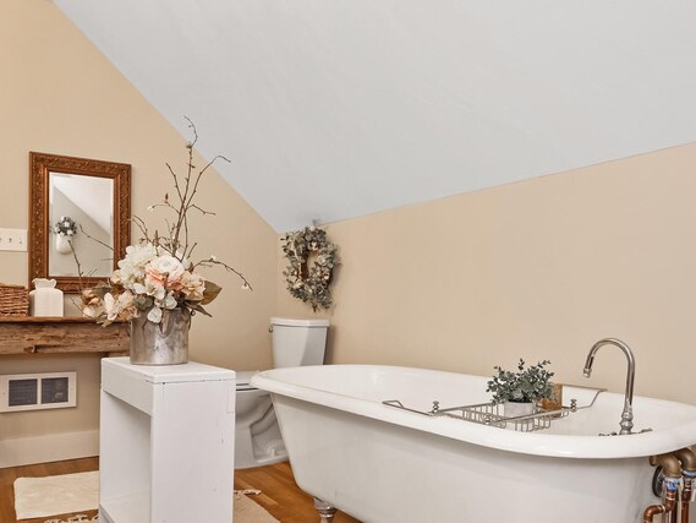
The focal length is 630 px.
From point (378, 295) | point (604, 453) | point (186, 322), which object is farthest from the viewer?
point (378, 295)

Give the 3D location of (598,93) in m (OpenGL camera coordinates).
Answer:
(0.85, 0.57, -2.11)

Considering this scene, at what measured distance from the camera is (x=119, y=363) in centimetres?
206

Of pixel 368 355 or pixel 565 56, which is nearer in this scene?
pixel 565 56

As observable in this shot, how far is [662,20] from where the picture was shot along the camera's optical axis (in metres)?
1.80

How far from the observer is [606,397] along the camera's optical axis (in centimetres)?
209

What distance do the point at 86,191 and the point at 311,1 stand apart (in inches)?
77.7

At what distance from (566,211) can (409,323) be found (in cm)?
110

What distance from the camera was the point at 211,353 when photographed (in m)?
4.22

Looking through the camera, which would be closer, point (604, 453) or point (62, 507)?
point (604, 453)

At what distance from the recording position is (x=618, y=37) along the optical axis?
1910mm

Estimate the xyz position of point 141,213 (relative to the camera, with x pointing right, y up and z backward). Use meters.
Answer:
(-1.29, 0.30, -3.98)

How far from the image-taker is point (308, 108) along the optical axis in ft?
10.4

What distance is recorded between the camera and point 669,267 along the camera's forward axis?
6.86 ft

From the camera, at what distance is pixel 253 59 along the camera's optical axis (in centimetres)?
313

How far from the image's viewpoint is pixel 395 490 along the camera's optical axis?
195 cm

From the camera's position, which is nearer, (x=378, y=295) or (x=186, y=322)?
(x=186, y=322)

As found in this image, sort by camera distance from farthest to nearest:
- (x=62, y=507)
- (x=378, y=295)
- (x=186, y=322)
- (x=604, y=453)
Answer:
(x=378, y=295) → (x=62, y=507) → (x=186, y=322) → (x=604, y=453)

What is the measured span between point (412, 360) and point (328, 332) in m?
0.83

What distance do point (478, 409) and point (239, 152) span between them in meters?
2.34

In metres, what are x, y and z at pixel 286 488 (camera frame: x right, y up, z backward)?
(-0.30, -1.11, -3.10)

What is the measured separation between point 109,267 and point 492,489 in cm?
290

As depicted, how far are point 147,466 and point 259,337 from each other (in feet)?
7.11
